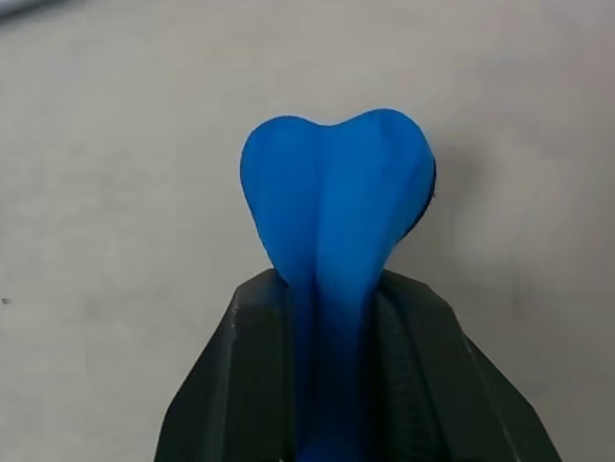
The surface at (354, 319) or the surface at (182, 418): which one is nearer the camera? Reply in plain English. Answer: Going with the surface at (182, 418).
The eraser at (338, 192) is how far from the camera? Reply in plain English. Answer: About 4 inches.
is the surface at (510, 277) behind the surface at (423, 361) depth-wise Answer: yes
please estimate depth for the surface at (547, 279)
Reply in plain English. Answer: Roughly 5 inches from the viewpoint.
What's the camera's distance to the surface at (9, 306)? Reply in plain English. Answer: 5 inches from the camera.
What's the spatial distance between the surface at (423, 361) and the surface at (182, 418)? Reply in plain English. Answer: I get 1 inch.
